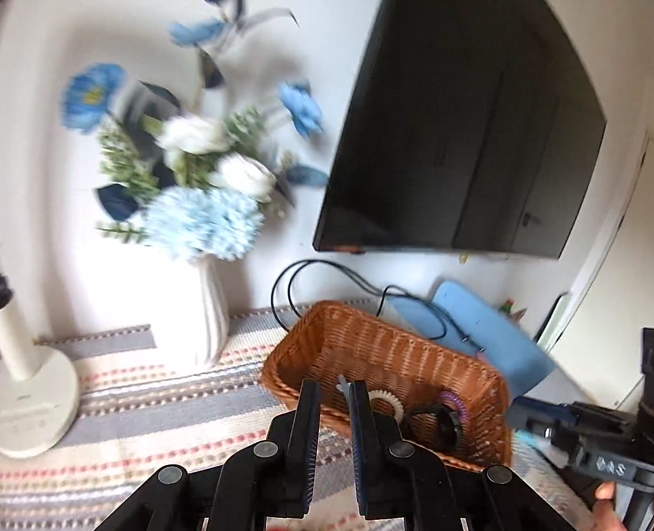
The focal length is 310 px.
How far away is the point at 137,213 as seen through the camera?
0.26 metres

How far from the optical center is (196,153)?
0.23m

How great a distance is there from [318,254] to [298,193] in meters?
0.12

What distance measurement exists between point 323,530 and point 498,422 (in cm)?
24.2

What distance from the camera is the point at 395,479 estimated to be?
0.07m

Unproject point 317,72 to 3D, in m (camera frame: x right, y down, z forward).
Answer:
(-0.014, -0.245, 0.343)

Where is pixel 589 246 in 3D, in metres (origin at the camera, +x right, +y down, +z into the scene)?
(1.843, -0.207, 1.645)

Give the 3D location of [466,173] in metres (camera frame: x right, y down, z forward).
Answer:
(0.201, -0.140, 0.414)

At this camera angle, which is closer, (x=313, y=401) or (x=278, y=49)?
(x=313, y=401)

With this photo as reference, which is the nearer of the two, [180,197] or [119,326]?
[180,197]

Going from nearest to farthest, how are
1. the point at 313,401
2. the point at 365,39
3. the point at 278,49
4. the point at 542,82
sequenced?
the point at 313,401
the point at 278,49
the point at 365,39
the point at 542,82

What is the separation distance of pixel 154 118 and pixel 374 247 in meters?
0.30

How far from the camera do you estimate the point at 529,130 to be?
1.463 ft

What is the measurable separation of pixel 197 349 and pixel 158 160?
0.20m

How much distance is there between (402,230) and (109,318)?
0.42 metres

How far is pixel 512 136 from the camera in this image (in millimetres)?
429

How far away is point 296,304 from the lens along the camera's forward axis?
1.701ft

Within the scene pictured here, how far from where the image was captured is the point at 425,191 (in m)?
0.39

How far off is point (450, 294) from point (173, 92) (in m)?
0.60

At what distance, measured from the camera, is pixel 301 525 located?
21.4 centimetres

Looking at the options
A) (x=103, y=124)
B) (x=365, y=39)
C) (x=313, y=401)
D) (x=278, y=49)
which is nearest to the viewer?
(x=313, y=401)

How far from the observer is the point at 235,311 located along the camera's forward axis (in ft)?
1.53

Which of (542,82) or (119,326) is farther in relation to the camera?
(542,82)
